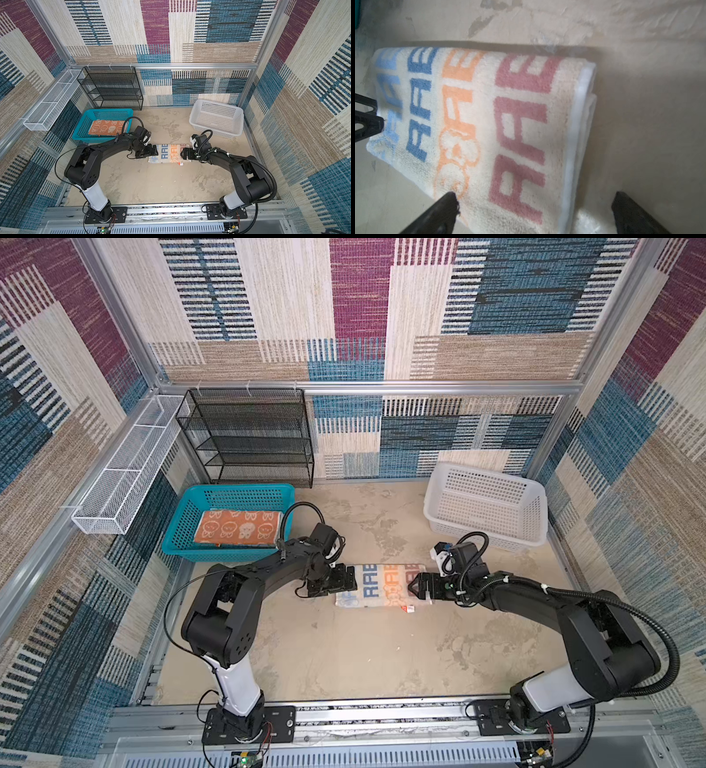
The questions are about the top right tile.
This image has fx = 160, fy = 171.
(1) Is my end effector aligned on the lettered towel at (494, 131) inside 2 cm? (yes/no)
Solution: No
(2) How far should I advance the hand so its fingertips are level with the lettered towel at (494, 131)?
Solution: Approx. 4.1 cm
